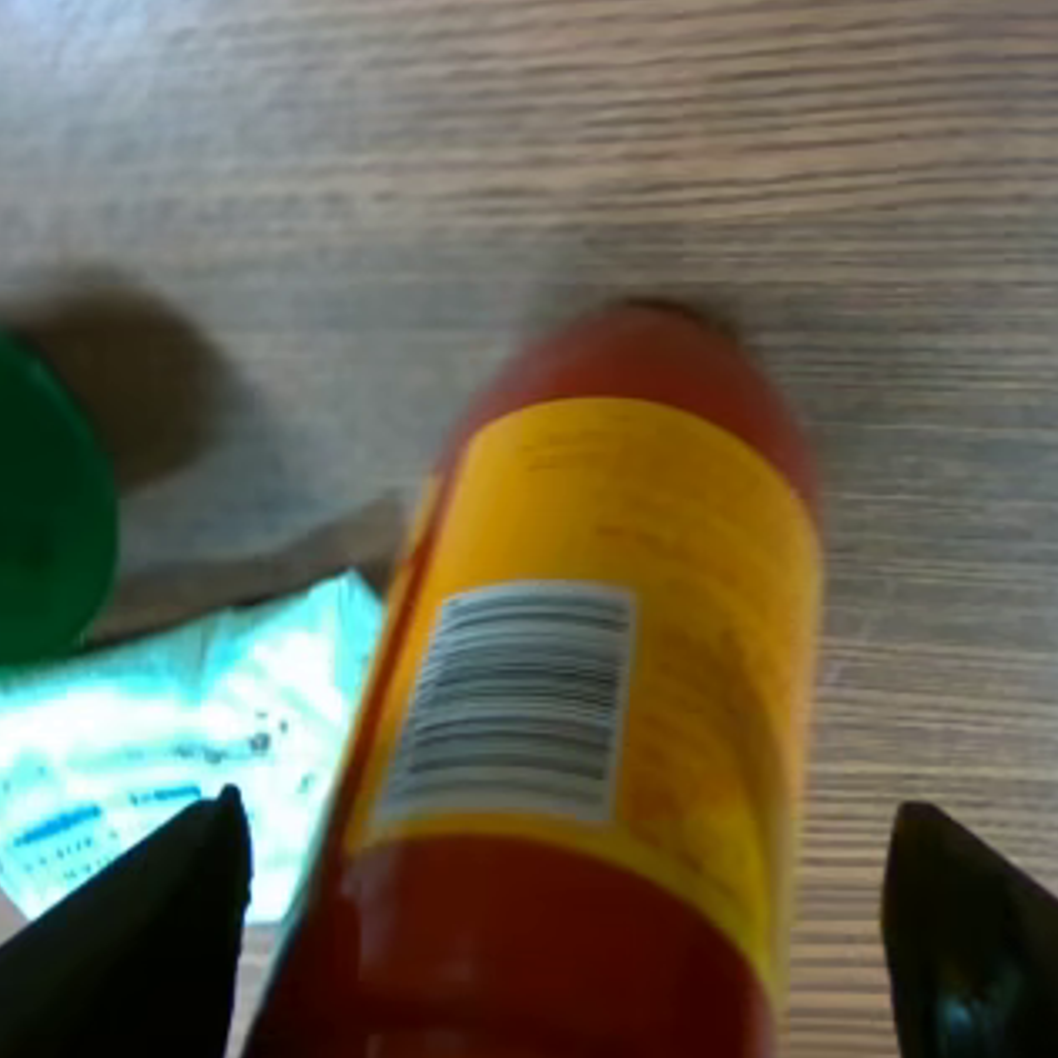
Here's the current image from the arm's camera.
lens-to-barcode near [520, 691] distance	0.105 m.
true width of the barcode near [520, 691]	0.021 m.
